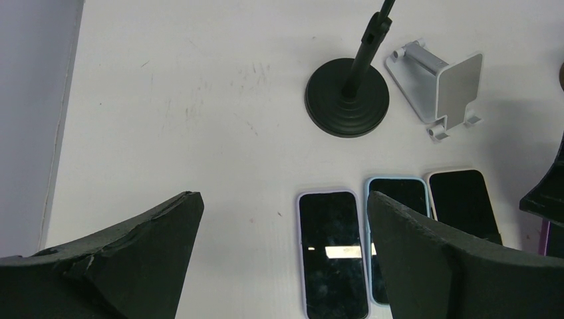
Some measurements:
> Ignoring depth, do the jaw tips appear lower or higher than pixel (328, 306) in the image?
The jaw tips are higher in the image.
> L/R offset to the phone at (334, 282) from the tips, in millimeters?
For the fingers to line up with the phone at (334, 282), the hand should shift 57 mm right.
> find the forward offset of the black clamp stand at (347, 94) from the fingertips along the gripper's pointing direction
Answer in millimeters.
Along the tool axis, the black clamp stand sits beyond the tool tip by 226 mm.
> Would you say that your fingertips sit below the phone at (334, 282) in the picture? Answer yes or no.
No.
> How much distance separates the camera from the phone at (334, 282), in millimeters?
Relative to the camera, the phone at (334, 282) sits at a depth of 330 mm.
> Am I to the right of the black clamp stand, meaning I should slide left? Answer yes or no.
No.
